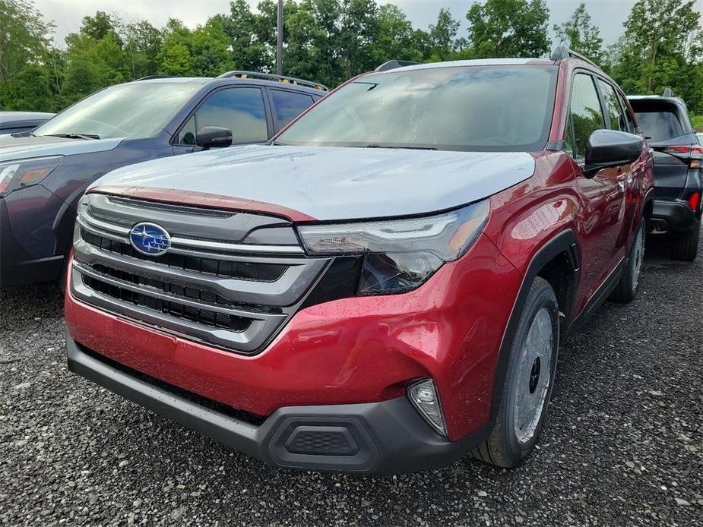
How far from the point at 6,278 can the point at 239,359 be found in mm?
2527

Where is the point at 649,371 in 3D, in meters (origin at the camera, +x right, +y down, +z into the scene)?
(1.73, 0.63, 3.06)

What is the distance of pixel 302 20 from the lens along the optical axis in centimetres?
5456

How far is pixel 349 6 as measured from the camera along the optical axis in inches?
2354

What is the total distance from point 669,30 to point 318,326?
42.0 metres

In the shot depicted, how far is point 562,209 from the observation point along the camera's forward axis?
84.0 inches

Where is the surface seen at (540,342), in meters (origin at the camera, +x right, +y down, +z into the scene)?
(0.76, 0.32, 2.12)

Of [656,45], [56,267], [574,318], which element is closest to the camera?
[574,318]

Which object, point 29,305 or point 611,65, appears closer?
point 29,305

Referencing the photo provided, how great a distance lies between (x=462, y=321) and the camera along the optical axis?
1510 mm

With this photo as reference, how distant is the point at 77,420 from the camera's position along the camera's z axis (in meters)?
2.41

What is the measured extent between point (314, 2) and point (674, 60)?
3664 cm

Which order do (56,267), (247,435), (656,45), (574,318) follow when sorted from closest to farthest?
(247,435) < (574,318) < (56,267) < (656,45)

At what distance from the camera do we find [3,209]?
318 centimetres

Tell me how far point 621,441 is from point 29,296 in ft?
13.6

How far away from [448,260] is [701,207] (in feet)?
17.0

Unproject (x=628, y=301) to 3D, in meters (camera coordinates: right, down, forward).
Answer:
(2.30, 0.32, 4.37)

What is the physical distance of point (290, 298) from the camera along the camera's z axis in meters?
1.49

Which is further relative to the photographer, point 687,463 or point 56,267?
point 56,267

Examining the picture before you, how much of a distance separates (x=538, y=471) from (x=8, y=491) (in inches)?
78.9

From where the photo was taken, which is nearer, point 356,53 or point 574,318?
point 574,318

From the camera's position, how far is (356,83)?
3.48 metres

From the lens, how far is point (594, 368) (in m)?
3.09
